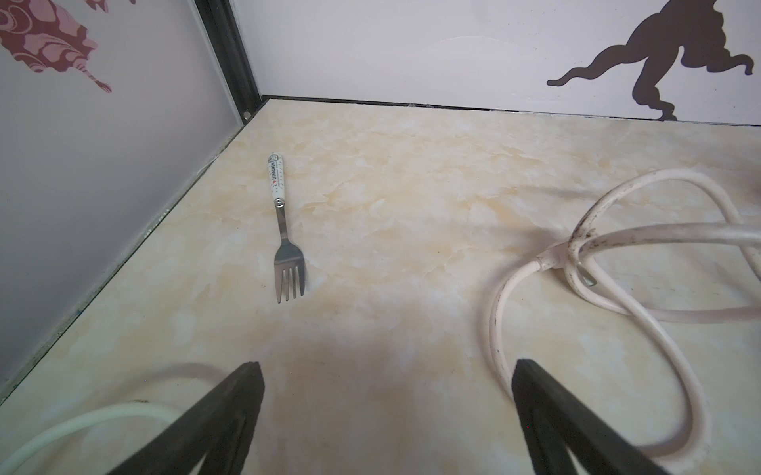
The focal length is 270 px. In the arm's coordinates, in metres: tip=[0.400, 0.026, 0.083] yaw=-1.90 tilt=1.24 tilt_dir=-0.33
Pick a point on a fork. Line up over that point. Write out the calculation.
Fork: at (289, 256)
Spot straight below the gripper: (383, 423)
Error right in the image ≈ -0.075 m
Error up in the image ≈ 0.105 m
Image right, in the arm's axes = (cos(yaw), sin(yaw)) = (cos(-1.90), sin(-1.90)) = (-0.323, -0.946)
Image up, in the arm's axes = (-sin(yaw), cos(yaw)) = (0.946, -0.323)
Move = error right × image right + error up × image up = -0.075 × (-0.323, -0.946) + 0.105 × (0.946, -0.323) = (0.124, 0.037) m
Goal = tip + move = (0.400, 0.026) + (0.124, 0.037) = (0.524, 0.063) m
Distance to move = √(0.124² + 0.037²) = 0.129 m
Lined up before moving (within 0.02 m)? 0.129 ≥ 0.02, so no
